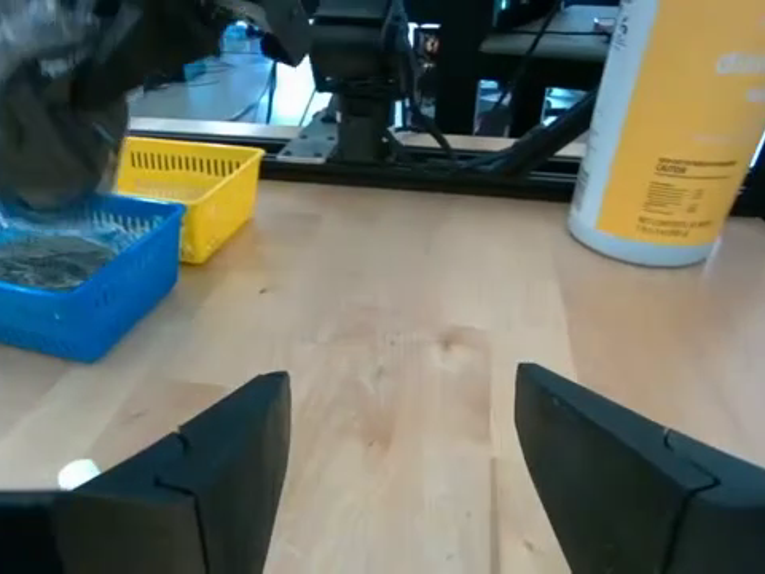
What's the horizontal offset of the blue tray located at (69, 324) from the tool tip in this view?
left: 16.4 cm
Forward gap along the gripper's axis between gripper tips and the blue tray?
15.8 cm
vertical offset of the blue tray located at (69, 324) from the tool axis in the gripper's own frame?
down: 5.6 cm
